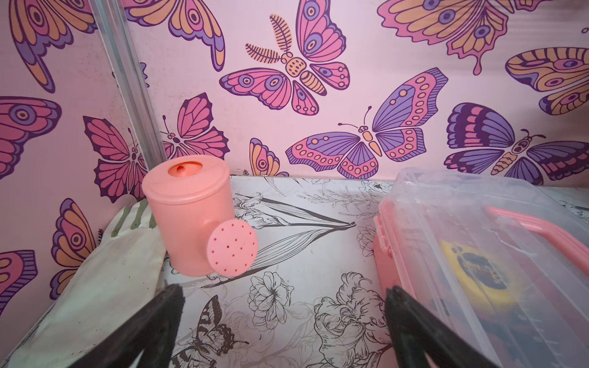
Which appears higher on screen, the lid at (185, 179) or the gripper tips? The lid at (185, 179) is higher in the picture.
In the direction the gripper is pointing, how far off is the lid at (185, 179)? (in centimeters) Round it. 14 centimeters ahead.
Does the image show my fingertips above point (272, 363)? Yes.
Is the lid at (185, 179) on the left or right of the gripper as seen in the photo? That's left.
